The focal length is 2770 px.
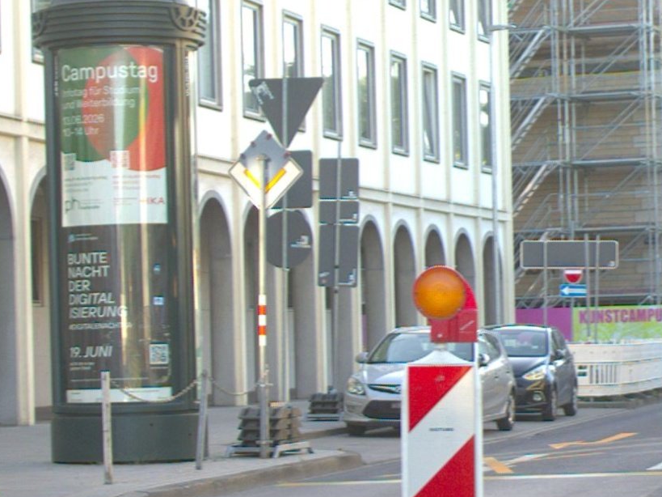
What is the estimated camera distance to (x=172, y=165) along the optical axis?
87.8 feet

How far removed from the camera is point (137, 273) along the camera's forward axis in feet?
87.5

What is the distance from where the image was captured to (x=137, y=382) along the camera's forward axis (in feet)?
87.3

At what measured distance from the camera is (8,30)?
38779 millimetres

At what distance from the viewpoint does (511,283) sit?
228ft

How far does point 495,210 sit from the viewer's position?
217ft

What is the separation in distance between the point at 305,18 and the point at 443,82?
10249mm

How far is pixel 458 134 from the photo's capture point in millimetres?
63874

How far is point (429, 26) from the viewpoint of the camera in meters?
61.3

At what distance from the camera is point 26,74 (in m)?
38.9

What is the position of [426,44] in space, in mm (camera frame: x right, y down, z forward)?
(2116, -4484, 61233)

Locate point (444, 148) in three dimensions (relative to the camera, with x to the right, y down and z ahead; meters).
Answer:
(2.53, -2.22, 62.04)

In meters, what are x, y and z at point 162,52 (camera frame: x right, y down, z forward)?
(-1.62, -1.87, 26.78)
